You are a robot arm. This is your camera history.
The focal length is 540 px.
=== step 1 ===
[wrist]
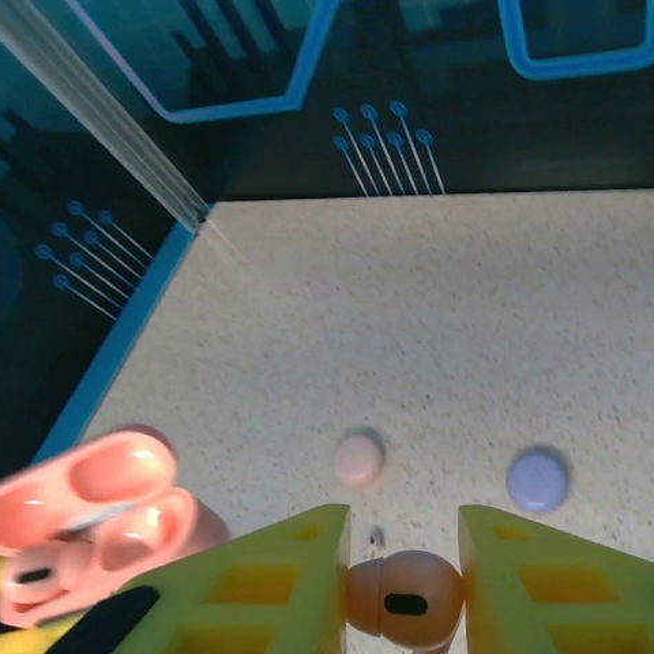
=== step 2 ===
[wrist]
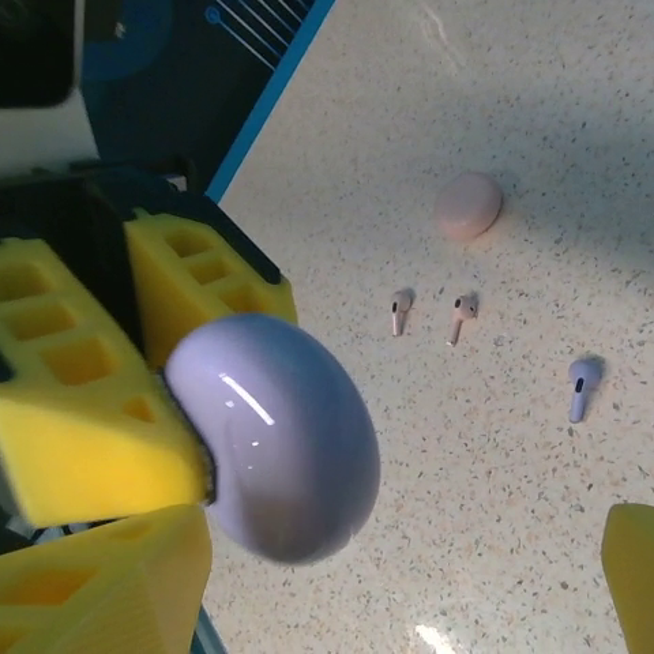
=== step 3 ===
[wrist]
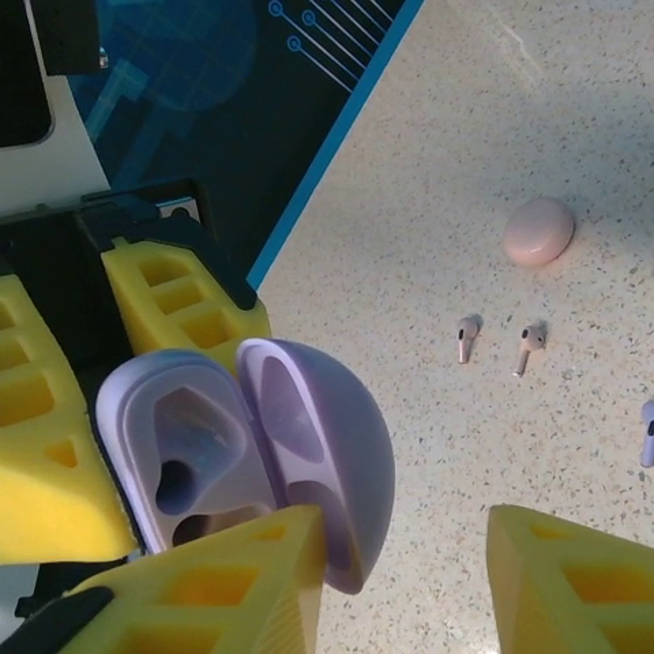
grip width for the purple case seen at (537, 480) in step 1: 4.8 cm
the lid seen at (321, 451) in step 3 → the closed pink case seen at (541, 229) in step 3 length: 29.7 cm
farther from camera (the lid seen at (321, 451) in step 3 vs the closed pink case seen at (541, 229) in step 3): the closed pink case
